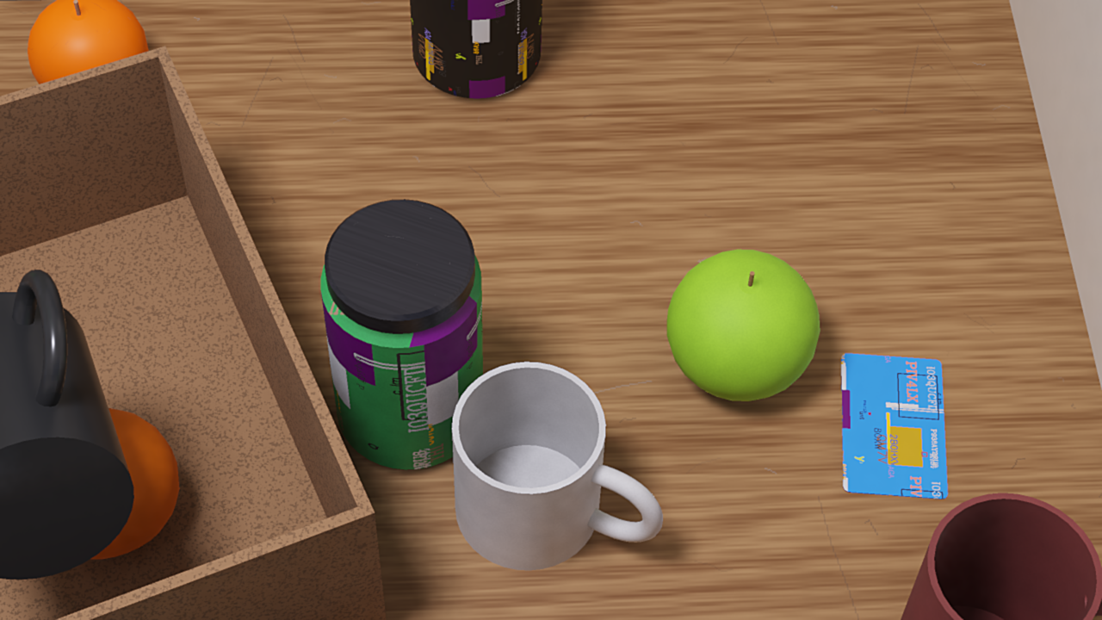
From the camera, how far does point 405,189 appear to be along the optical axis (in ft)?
3.713

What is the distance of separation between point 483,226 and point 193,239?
0.532ft

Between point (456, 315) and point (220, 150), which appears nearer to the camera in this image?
point (456, 315)

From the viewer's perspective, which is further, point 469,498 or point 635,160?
point 635,160

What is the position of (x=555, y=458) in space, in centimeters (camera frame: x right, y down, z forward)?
(0.2, 7.7, 102.9)

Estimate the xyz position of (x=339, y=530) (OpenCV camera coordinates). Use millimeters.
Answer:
(-93, 97, 876)

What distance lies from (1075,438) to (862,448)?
114 mm

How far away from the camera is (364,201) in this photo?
3.696 ft

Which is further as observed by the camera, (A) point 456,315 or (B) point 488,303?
(B) point 488,303

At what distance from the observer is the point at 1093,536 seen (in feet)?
3.326

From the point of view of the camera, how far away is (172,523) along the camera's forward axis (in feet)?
3.293

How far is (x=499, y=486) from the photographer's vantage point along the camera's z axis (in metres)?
0.933

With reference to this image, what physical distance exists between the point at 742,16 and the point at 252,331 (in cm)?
37.6

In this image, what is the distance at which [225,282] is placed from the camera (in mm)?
1088

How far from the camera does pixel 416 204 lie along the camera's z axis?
0.950 m

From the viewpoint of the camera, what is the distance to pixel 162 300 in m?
1.081

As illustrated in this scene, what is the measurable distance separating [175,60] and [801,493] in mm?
459
